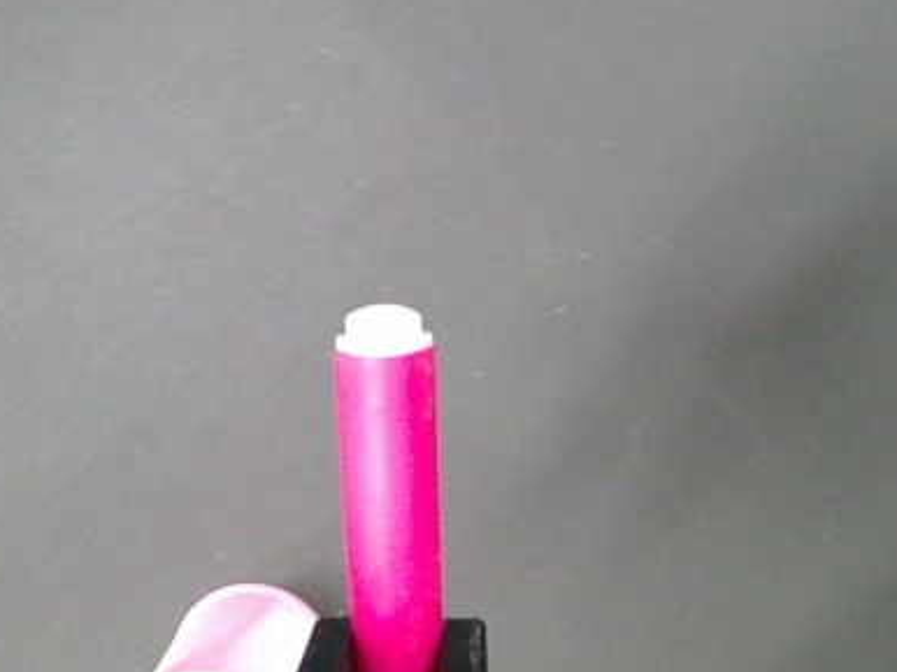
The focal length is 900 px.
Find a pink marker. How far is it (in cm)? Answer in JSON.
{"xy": [386, 349], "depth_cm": 13.8}
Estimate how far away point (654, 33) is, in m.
0.408
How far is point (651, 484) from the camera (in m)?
0.451
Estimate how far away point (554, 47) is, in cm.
40.9
